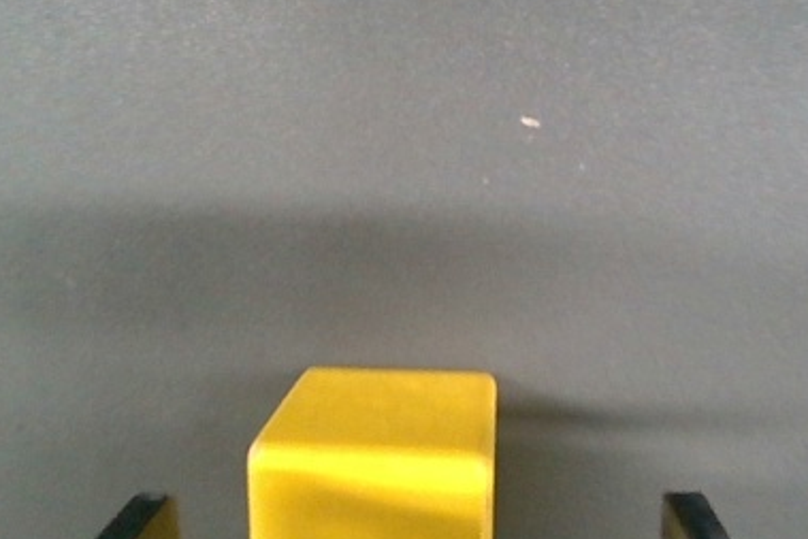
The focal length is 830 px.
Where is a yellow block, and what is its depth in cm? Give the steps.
Location: (374, 461)
Edge pixels: (251, 517), (492, 523)
Apparent span = √((492 - 251)² + (523 - 517)²) = 241 px
Actual span ≈ 4.6 cm
Depth = focal length · actual span / apparent span = 830 · 4.6 / 241 = 15.8 cm
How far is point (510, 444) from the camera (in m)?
0.211
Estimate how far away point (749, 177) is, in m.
0.199
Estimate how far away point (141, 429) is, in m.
0.214
